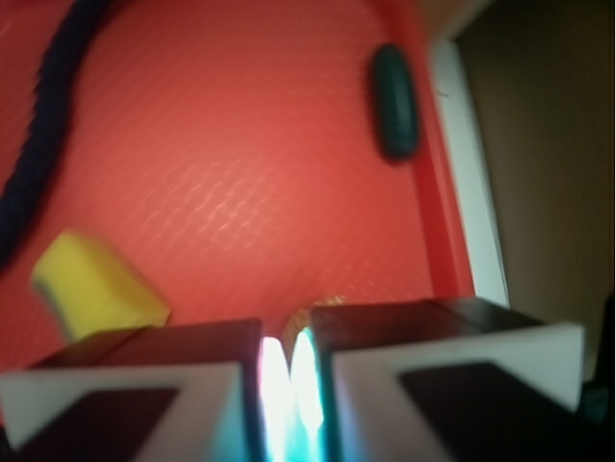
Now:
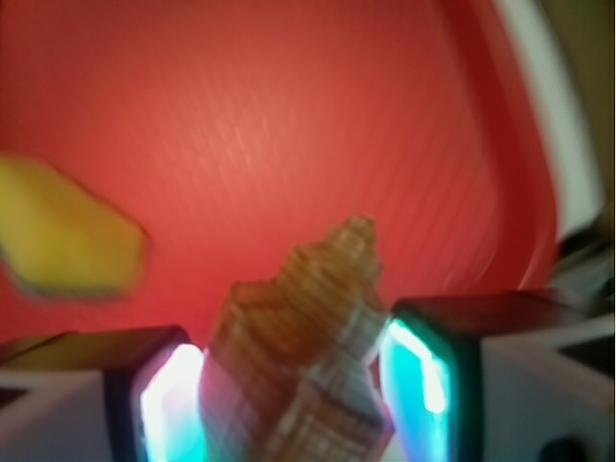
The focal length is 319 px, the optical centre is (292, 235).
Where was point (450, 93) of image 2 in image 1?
[394, 226]
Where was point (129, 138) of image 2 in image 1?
[144, 219]
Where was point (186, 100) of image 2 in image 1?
[196, 199]
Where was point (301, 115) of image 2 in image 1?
[283, 226]
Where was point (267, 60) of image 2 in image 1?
[264, 180]
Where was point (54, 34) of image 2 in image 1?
[94, 119]
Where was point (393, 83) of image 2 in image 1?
[354, 213]
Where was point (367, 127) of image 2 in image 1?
[330, 242]
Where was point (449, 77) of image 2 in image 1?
[394, 214]
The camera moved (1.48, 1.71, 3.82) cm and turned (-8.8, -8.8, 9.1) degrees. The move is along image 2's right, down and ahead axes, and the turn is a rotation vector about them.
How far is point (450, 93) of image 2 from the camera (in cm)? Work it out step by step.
Same point in image 1: (394, 226)
Lens distortion: too large to triangulate
Estimated depth ~ 13.3 cm
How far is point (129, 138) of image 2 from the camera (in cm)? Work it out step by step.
Same point in image 1: (144, 219)
Lens distortion: small
Corrected for the turn = (144, 219) rotated by (8.8, 8.8, -9.1) degrees = (194, 191)
Disparity in x = 194 - 129 = 65 px
Pixels from centre = 194 - 292 = -98 px
Depth = (focal length * move right - pixels from centre * move ahead) / disparity = (319 * 1.48 - (-98) * 3.82) / 65 = (472.12 - (-374.36)) / 65 = 846.48 / 65 = 13.0 cm
